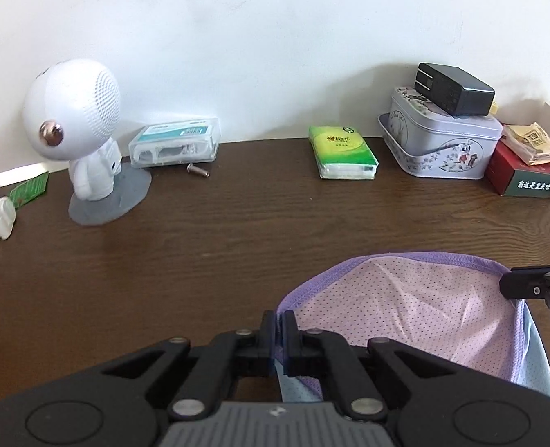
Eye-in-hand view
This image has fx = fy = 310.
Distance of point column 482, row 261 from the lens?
17.9 cm

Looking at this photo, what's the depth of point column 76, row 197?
23.8 cm

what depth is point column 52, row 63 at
20.9 cm

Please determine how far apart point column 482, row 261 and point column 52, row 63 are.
40.7 cm

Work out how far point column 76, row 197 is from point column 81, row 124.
9.7 cm

